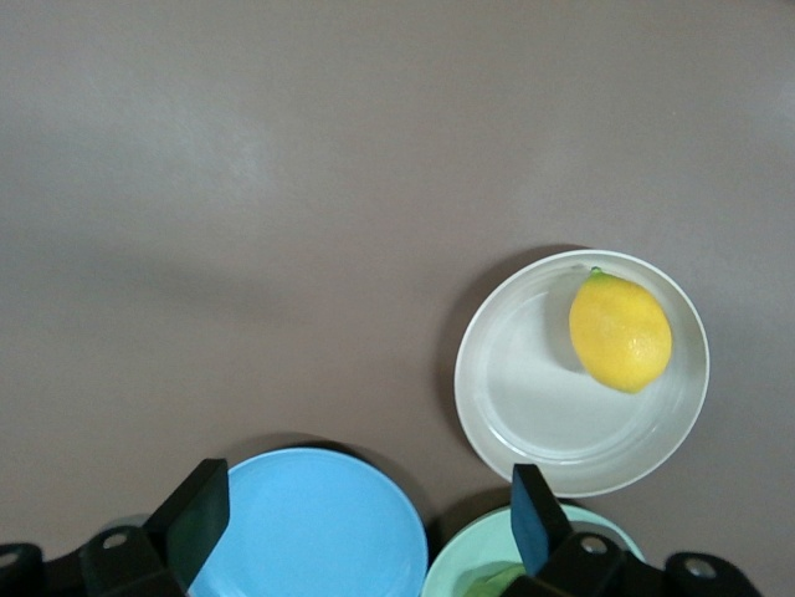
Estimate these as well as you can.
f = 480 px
> Suppose the image is cut down the middle and the two halves trade places. Would the lemon then sit in the left-hand half?
(1) yes (2) no
(1) yes
> Suppose the image were accidentally flipped left-to-right. On which side of centre would the lemon then be, left or right?
(1) right (2) left
(2) left
